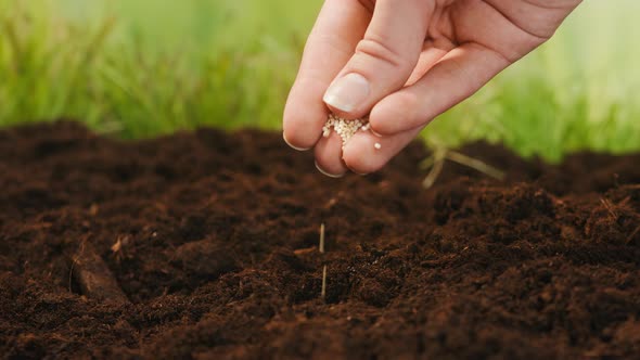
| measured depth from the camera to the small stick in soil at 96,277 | 0.370 meters. |
